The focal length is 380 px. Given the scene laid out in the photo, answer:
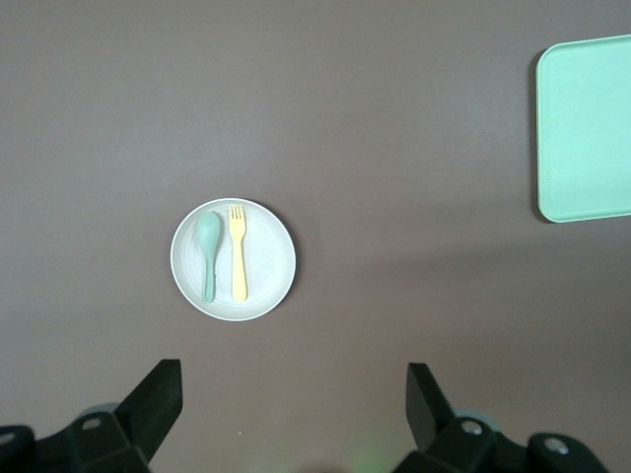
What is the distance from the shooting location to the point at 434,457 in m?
0.087

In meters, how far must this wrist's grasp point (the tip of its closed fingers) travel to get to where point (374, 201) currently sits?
0.470

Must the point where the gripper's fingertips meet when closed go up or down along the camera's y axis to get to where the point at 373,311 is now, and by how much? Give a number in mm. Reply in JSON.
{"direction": "down", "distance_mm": 56}

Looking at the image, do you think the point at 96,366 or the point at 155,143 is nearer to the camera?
the point at 155,143

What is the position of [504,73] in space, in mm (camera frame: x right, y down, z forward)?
(281, -253, 572)

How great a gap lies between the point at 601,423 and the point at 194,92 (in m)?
0.877

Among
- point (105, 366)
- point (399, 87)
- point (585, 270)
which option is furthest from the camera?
point (105, 366)

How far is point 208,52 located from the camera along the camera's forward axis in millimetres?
573

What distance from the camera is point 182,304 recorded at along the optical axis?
2.098 ft

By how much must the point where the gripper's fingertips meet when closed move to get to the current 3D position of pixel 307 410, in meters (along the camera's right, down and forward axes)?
(-0.010, 0.234, 0.501)

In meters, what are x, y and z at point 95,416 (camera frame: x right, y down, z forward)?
(-0.064, 0.050, 0.108)

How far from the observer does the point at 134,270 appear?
0.631 metres

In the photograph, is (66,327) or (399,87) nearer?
(399,87)

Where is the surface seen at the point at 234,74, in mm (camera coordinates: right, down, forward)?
(-128, -253, 578)

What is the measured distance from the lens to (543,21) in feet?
1.836

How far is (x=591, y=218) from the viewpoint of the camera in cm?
60.1

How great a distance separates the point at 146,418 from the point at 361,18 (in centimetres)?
59.9

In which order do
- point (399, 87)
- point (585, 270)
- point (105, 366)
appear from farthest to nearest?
1. point (105, 366)
2. point (585, 270)
3. point (399, 87)

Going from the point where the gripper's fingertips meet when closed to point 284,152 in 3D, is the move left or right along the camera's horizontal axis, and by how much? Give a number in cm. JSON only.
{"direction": "left", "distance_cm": 4.3}

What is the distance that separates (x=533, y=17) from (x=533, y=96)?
0.112m

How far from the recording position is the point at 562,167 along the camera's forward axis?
1.929 feet

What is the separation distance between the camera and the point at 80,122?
592 mm

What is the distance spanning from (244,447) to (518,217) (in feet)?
2.013

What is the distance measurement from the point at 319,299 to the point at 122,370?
0.367 m

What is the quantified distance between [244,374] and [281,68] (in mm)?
504

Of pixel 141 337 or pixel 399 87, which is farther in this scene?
pixel 141 337

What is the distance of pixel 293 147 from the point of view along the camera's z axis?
1.953 ft
